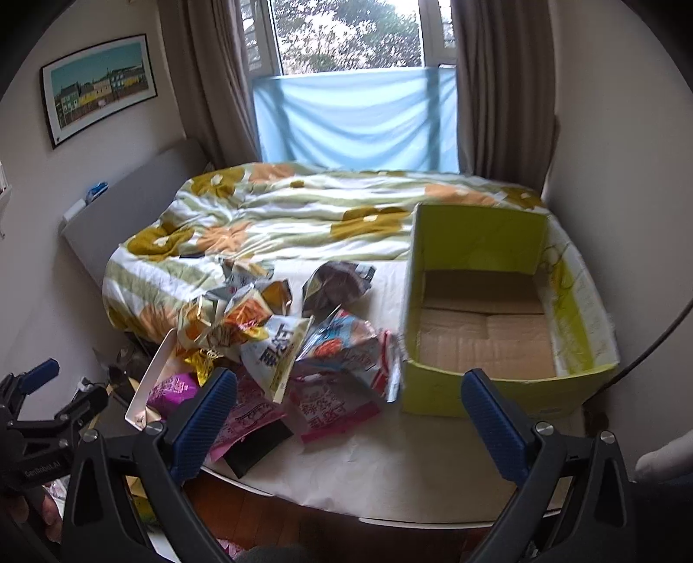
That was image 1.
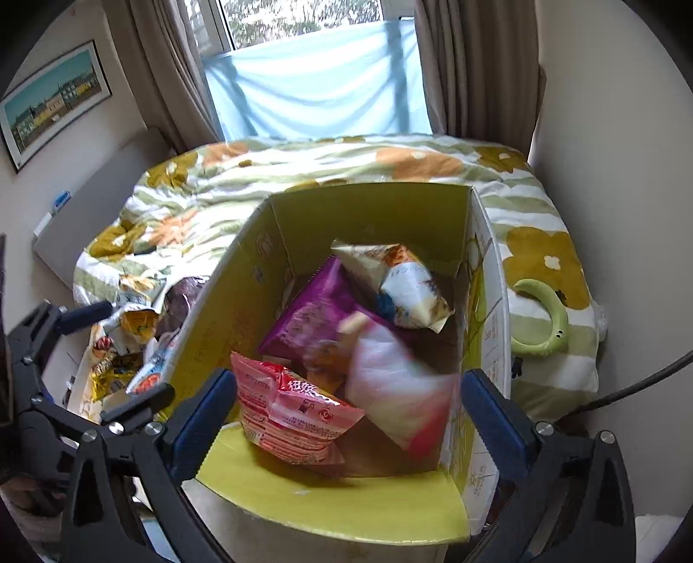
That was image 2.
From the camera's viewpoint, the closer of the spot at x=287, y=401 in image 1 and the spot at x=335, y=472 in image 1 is the spot at x=335, y=472 in image 1.
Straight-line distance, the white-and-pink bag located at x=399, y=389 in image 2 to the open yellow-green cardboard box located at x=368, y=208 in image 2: 20.9 centimetres.
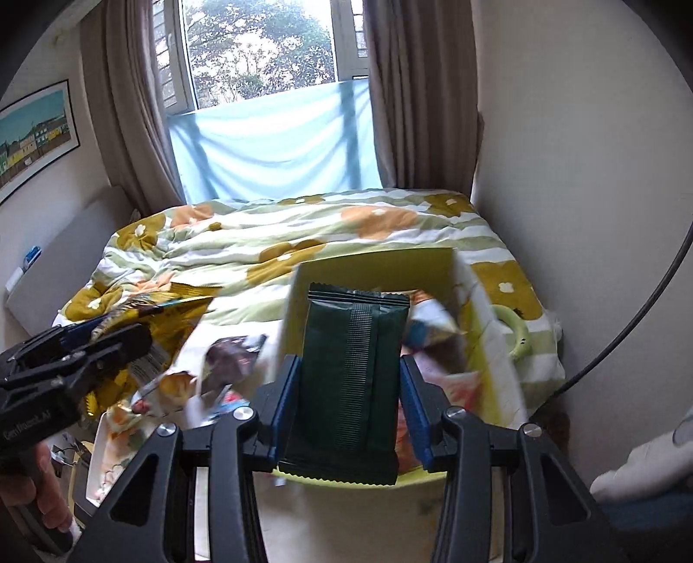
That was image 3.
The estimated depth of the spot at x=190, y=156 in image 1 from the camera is 131.1 centimetres.
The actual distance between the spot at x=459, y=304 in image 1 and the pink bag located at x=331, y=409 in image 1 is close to 25.4 centimetres.
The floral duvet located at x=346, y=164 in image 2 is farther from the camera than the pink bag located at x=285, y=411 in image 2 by 71.3 centimetres.
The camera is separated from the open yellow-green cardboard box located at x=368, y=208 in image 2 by 30.7 centimetres.
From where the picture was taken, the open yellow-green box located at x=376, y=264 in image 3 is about 42.1 centimetres away.
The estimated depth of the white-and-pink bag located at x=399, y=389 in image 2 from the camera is 20.0 centimetres.
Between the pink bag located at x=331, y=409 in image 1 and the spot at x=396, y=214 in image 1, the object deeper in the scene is the spot at x=396, y=214 in image 1.
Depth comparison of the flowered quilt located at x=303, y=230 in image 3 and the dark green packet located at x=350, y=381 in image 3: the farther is the flowered quilt.
